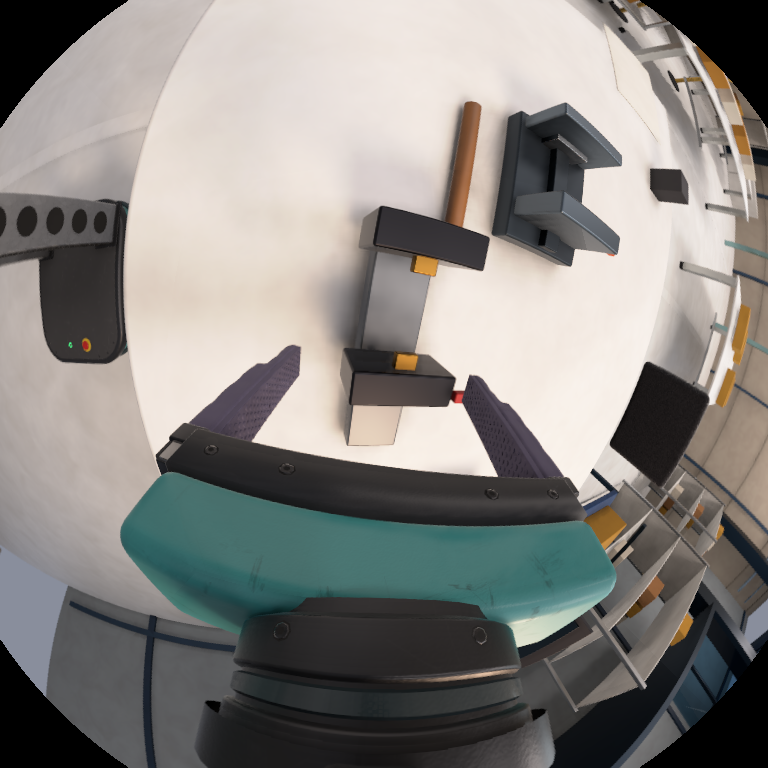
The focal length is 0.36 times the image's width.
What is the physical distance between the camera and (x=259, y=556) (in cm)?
4.3

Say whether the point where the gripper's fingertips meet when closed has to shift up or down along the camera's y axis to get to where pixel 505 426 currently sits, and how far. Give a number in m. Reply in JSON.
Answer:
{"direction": "down", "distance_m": 0.030}

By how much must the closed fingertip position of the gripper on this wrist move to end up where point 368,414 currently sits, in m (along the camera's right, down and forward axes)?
(-0.020, 0.047, 0.151)

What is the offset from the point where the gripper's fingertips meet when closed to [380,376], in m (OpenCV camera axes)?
(-0.003, 0.000, 0.049)

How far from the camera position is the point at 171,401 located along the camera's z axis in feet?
1.005

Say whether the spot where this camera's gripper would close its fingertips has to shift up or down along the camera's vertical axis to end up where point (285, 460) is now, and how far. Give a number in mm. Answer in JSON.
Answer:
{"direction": "down", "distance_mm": 29}

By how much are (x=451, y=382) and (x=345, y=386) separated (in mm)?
109

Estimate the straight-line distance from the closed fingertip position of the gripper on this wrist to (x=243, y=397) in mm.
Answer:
112

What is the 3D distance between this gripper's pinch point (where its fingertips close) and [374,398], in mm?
62

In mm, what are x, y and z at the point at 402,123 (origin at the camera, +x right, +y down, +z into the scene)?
(23, -318, 233)

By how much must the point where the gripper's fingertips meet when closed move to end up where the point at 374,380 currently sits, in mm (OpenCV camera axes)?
(-9, 4, 49)

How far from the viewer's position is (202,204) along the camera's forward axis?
0.221m

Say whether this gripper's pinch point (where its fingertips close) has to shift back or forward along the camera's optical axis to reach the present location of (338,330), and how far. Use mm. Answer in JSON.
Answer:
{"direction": "forward", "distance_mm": 125}

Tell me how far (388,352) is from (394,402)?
7.2 cm

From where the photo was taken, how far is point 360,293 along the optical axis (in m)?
0.321

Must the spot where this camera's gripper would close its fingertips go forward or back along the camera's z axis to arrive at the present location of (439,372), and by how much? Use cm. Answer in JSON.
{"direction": "forward", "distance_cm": 7.8}

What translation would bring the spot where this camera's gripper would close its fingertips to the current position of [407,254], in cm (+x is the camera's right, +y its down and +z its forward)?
(2.2, -11.3, 3.0)

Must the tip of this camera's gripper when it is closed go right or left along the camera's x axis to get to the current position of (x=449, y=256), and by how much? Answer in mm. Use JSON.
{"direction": "right", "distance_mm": 58}

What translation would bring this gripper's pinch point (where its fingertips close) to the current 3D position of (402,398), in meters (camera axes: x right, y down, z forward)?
(0.018, 0.022, 0.066)
